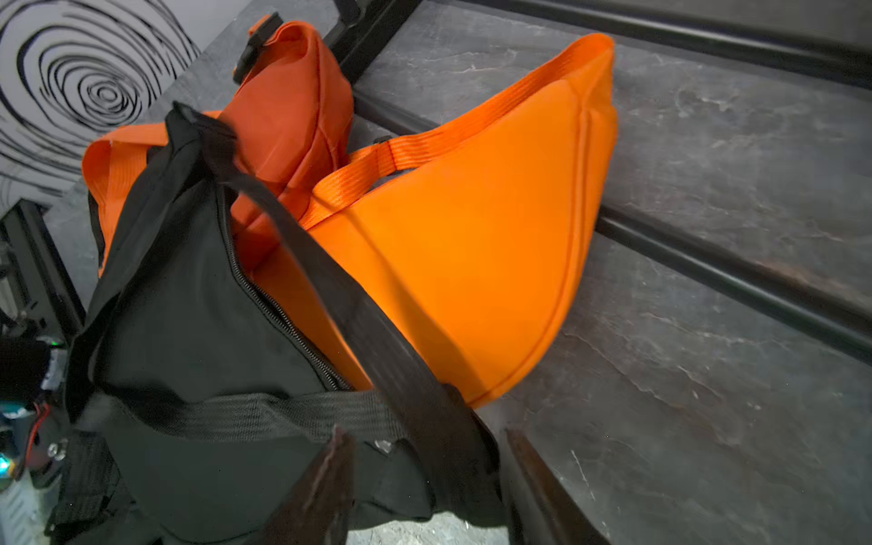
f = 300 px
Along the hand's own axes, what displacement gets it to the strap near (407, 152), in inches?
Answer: In the tool frame, the offset from the fingertips to the strap near (407, 152) is 0.8 in left, 2.2 in up and 8.3 in forward.
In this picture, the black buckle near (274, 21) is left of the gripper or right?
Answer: I'm going with left.
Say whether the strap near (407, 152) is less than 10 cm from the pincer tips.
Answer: No
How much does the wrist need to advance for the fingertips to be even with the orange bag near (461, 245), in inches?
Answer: Looks like 4.1 in.
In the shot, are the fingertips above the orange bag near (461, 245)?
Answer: No.
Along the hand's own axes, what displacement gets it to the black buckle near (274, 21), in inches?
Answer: It's 5.4 in left, 6.0 in up and 10.6 in forward.
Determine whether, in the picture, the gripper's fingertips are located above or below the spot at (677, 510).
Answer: In the picture, the gripper's fingertips are above the spot at (677, 510).
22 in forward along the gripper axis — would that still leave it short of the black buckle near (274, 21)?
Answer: No
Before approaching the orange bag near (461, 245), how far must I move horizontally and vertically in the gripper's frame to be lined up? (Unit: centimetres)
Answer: The alignment correction needed for the orange bag near (461, 245) in the end effector's frame is 1.9 cm right and 2.1 cm up.
